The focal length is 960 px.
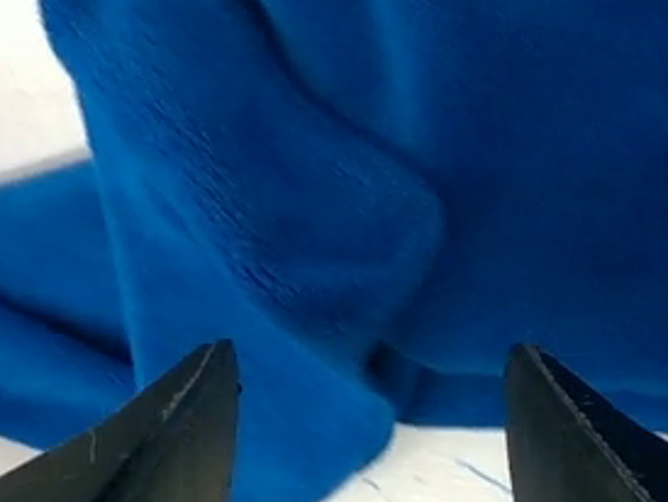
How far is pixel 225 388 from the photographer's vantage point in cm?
13.8

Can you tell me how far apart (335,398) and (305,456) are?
0.028 metres

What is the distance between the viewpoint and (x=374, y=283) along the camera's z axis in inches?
7.09

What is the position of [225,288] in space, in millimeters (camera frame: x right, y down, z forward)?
(-23, 8, 203)

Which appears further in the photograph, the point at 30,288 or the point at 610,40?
the point at 30,288

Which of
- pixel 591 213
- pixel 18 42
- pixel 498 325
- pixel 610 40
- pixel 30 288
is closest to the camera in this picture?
pixel 610 40

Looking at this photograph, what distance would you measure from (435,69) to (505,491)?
0.397 ft

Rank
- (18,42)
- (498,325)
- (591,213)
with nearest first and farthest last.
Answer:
(591,213), (498,325), (18,42)

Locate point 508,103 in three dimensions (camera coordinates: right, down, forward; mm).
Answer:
(29, -24, 156)

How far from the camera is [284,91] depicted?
0.574 ft

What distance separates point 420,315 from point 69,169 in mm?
112

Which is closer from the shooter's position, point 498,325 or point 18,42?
point 498,325

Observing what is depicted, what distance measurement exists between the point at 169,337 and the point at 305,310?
2.09 inches

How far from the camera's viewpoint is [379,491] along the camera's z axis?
0.879 ft

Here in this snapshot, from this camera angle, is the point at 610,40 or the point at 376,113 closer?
the point at 610,40

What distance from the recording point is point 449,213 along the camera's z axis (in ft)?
0.573

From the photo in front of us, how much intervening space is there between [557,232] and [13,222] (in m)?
0.171

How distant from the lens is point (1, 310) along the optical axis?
0.302 m

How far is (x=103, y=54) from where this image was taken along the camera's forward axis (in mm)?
183

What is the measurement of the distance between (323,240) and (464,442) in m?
0.080

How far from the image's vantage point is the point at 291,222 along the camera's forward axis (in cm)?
18.0

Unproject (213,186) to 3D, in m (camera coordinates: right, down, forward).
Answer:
(-0.022, -0.012, 0.180)

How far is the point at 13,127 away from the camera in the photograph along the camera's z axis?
10.17 inches
